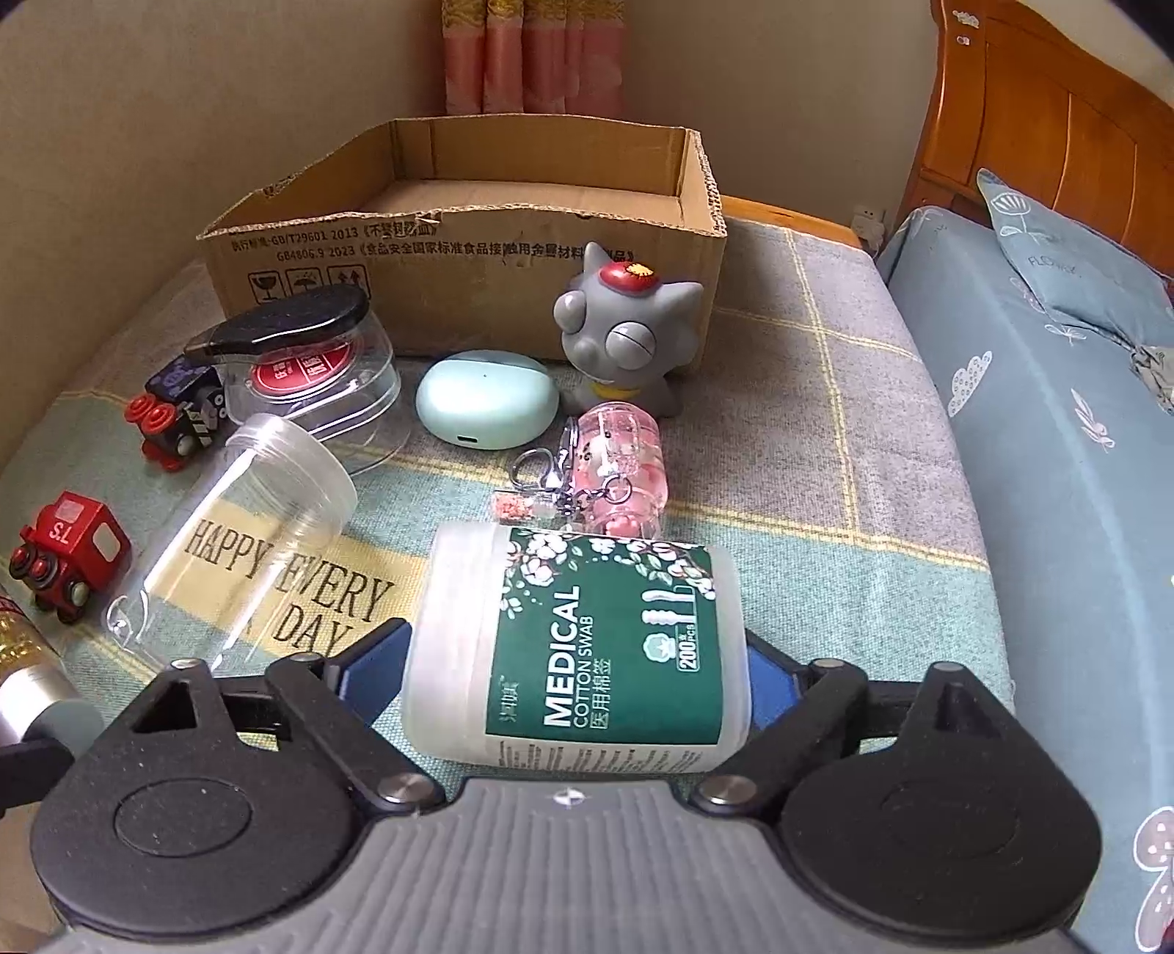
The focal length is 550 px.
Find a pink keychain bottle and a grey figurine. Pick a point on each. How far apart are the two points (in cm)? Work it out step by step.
Pink keychain bottle: pixel (617, 435), depth ≈ 19.1 cm
Grey figurine: pixel (625, 326), depth ≈ 18.5 cm
Gap across the image ≈ 3.8 cm
Depth gap = 19.1 - 18.5 = 0.6 cm
Distance = sqrt(gap across the image^2 + depth gap^2) = sqrt(3.8^2 + 0.6^2) = 3.8 cm
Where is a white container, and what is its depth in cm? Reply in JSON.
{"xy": [552, 654], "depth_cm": 11.5}
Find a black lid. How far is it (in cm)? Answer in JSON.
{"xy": [275, 329], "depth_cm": 19.4}
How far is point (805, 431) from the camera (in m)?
0.239
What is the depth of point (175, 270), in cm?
35.3
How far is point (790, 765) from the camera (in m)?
0.060
